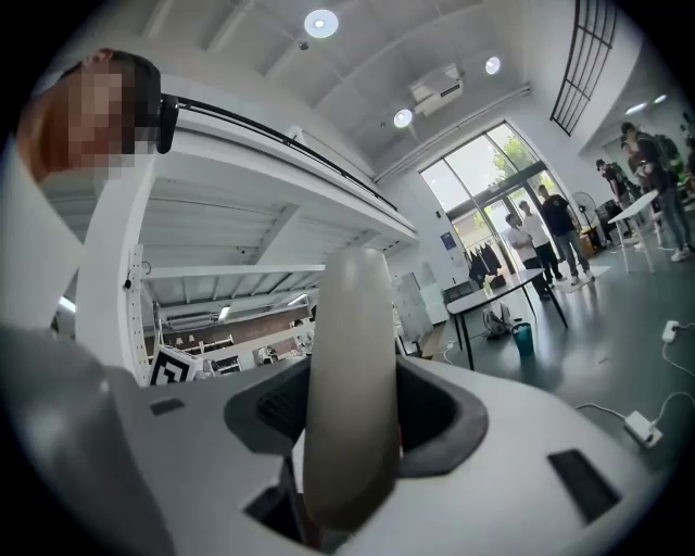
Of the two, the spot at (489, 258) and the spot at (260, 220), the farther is the spot at (489, 258).
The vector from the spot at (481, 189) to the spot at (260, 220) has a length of 17.7 feet.
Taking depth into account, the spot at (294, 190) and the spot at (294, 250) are 5.5 feet apart.
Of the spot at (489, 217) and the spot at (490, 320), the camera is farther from the spot at (489, 217).
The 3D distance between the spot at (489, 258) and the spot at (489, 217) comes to 4.1 feet.
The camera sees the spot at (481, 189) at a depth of 11.8 feet.
